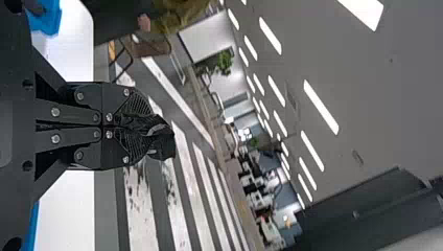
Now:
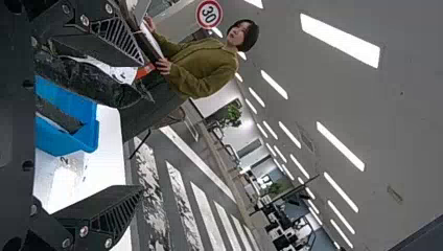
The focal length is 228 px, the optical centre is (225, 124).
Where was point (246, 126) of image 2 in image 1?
[235, 76]
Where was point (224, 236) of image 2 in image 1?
[198, 176]
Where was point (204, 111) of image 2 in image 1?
[194, 55]
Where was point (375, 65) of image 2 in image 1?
[374, 26]
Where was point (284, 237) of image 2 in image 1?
[254, 185]
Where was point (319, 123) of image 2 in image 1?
[307, 84]
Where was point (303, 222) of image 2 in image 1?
[273, 174]
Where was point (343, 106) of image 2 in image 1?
[333, 68]
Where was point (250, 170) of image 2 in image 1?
[233, 122]
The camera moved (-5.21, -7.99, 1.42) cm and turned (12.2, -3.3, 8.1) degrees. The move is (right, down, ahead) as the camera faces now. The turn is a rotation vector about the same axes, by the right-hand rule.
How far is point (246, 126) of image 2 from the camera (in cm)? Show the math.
Same point in image 1: (235, 76)
Lens distortion: small
With the camera's turn undone = (235, 76) rotated by (-12.2, 3.3, -8.1) degrees = (244, 123)
Shift in y = 123 - 126 = -3 px, too small to triangulate
Estimated depth ~ 930.8 cm
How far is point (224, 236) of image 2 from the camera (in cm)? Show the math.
Same point in image 1: (198, 176)
Lens distortion: small
With the camera's turn undone = (198, 176) rotated by (-12.2, 3.3, -8.1) degrees = (221, 233)
Shift in x = 221 - 224 = -3 px, too small to triangulate
Estimated depth ~ 379.3 cm
